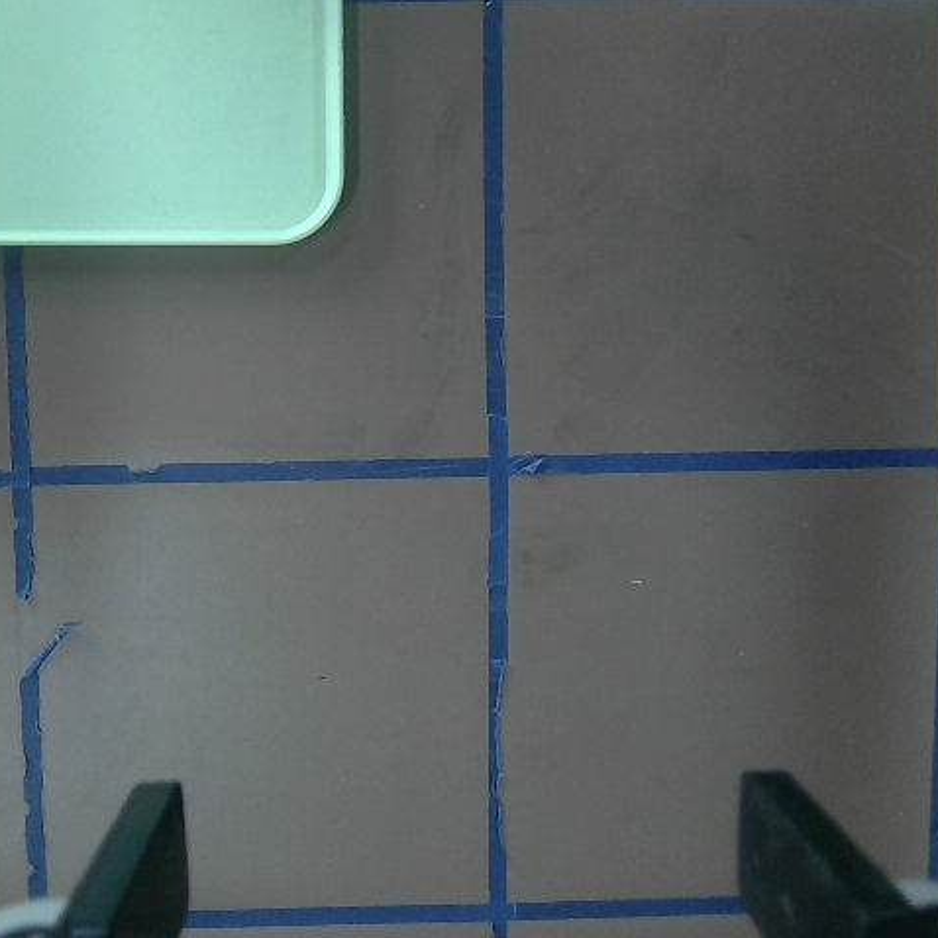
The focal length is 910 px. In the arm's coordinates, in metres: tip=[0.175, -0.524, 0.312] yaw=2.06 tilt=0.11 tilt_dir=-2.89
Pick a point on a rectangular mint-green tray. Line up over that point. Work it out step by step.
Rectangular mint-green tray: at (30, 116)
Going straight down, the gripper lands at: (403, 584)
Gap right in the image ≈ -0.179 m
Gap up in the image ≈ 0.237 m
Image right, in the arm's axes = (cos(yaw), sin(yaw)) = (cos(2.06), sin(2.06)) = (-0.470, 0.883)
Image up, in the arm's axes = (-sin(yaw), cos(yaw)) = (-0.883, -0.470)
Move = gap right × image right + gap up × image up = -0.179 × (-0.470, 0.883) + 0.237 × (-0.883, -0.470) = (-0.125, -0.269) m
Target = tip + move = (0.175, -0.524) + (-0.125, -0.269) = (0.050, -0.793) m
Distance to move = √((-0.125)² + (-0.269)²) = 0.297 m
Already lined up (within 0.02 m)? 0.297 ≥ 0.02, so no
